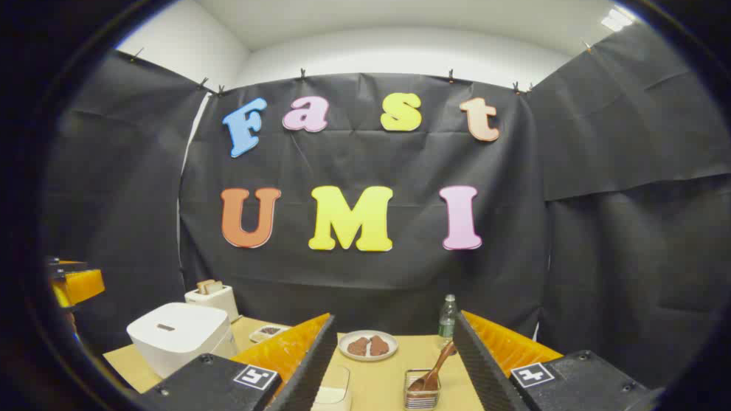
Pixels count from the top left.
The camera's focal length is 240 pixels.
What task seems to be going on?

A gripper seems to be getting ready to handle food or kitchen items on a table, though the exact task isn't clear.

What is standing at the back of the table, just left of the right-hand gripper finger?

It is a clear bottle with a green label.

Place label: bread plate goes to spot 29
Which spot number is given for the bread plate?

Spot 29

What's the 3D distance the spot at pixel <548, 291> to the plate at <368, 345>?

84.4 centimeters

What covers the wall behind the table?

Black cloth-like sheets with colourful letters

